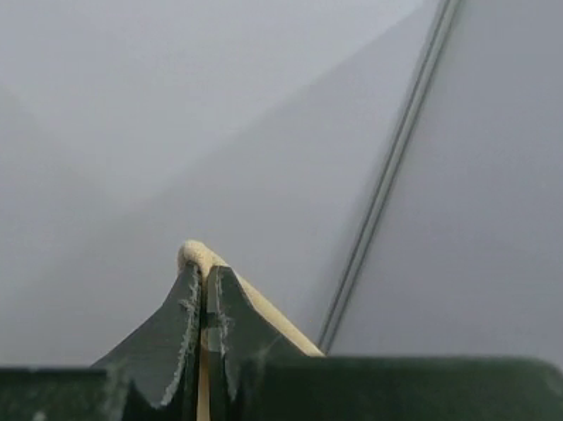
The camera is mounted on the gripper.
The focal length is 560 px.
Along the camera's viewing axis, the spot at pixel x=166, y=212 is 95 centimeters out.
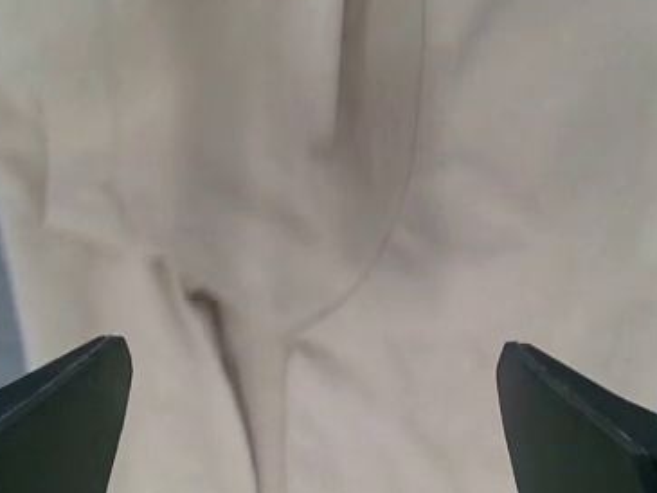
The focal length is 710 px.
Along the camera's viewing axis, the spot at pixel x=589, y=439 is 10 centimeters out.
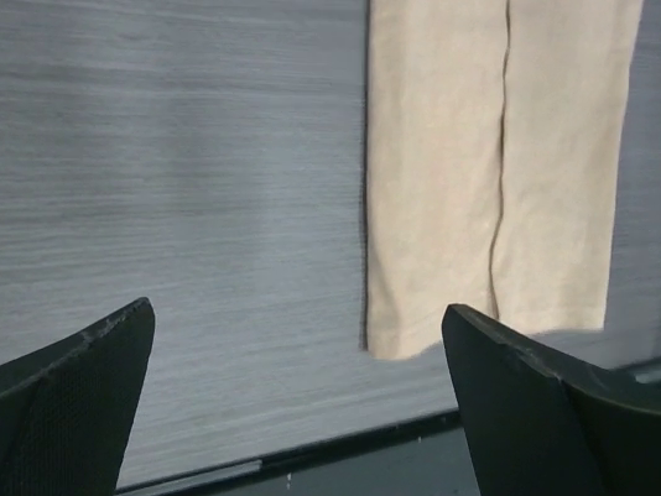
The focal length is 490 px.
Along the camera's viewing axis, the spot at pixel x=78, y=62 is 22 centimeters out.
